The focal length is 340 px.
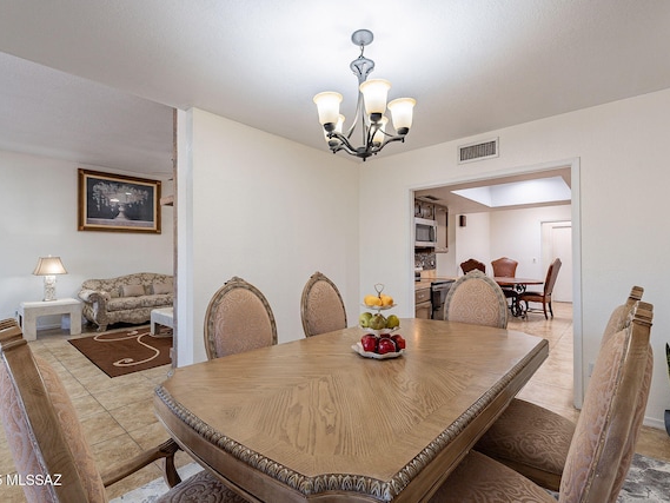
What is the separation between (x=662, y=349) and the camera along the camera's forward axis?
7.89 feet

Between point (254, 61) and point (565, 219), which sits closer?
point (254, 61)

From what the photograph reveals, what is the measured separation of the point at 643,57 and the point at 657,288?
5.07 ft

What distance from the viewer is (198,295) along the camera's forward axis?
9.12 ft

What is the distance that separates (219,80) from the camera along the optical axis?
2308mm

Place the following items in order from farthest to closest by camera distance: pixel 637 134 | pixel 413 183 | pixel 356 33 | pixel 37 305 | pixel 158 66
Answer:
pixel 37 305 → pixel 413 183 → pixel 637 134 → pixel 158 66 → pixel 356 33

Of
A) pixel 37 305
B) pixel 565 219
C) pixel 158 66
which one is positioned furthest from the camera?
pixel 565 219

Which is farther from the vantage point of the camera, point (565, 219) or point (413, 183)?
point (565, 219)

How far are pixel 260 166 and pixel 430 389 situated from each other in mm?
2656

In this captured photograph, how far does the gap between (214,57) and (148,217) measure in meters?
5.17

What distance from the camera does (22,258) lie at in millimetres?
5100

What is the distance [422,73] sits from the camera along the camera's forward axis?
2218 mm

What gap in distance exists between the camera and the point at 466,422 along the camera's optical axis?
3.26 ft

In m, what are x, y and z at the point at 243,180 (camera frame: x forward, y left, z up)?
(3.12, 0.84, 0.65)

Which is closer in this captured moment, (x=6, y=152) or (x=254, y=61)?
(x=254, y=61)

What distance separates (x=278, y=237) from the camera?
3440 mm

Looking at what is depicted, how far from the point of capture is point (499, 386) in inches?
48.8

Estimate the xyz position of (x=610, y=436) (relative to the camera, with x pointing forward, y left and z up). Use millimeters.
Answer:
(616, -497, -334)

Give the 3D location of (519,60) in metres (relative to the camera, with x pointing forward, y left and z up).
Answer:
(2.07, -1.12, 1.16)

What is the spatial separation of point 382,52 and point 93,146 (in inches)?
178

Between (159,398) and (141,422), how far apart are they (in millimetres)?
1685

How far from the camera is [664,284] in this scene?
2.41 m

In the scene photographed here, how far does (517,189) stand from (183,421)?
7027mm
